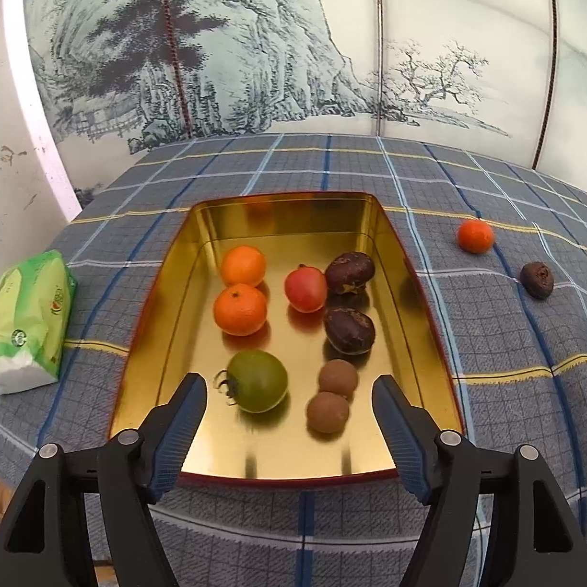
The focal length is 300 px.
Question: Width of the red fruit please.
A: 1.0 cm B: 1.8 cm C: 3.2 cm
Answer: C

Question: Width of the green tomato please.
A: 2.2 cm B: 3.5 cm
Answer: B

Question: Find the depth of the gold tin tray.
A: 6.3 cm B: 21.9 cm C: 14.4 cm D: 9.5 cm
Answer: B

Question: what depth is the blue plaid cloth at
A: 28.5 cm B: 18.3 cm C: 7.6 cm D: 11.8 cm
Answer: B

